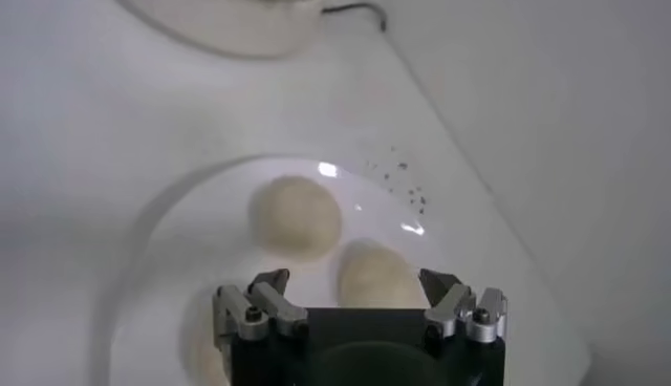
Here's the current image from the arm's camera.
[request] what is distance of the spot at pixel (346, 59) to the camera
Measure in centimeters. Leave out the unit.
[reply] 46.8
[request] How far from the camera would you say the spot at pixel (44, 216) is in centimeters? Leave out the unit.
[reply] 24.4
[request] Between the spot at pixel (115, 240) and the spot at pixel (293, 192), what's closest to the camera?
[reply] spot at pixel (115, 240)
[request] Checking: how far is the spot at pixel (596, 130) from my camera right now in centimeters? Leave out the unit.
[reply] 41.7
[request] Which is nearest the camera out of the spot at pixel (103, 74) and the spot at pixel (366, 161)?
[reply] spot at pixel (103, 74)
